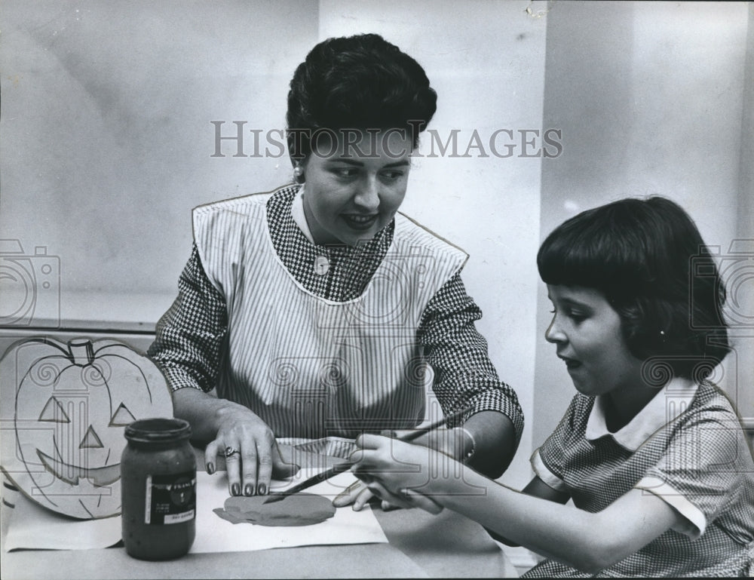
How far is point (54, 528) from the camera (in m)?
1.161
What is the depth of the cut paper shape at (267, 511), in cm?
120.6
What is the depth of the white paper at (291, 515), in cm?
114.0
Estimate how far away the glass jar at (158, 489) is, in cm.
105.8
